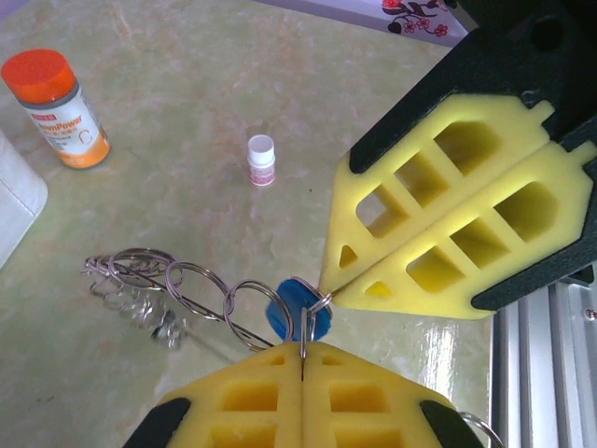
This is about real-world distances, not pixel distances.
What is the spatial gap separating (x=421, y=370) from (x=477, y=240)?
0.256 metres

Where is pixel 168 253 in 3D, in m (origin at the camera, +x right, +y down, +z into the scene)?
(-0.123, 0.028, 0.346)

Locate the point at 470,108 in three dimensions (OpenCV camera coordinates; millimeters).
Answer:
(34, -23, 73)

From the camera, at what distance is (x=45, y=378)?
0.283 metres

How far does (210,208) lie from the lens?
37.8cm

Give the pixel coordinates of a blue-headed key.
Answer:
[284,314]

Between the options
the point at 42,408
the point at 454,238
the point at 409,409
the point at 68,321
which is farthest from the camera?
the point at 68,321

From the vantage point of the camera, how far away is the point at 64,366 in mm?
289

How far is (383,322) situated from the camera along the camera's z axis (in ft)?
1.072

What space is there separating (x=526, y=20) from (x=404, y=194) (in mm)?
40

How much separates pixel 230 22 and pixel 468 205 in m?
0.588

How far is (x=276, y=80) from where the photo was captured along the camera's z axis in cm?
49.5

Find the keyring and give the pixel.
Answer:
[200,290]

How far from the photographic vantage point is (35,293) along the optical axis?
0.318 m

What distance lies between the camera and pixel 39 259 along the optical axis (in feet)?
1.098

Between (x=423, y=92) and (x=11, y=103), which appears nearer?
(x=423, y=92)

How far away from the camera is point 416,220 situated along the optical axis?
84 millimetres

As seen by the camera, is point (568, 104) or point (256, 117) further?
point (256, 117)

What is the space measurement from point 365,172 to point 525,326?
338mm
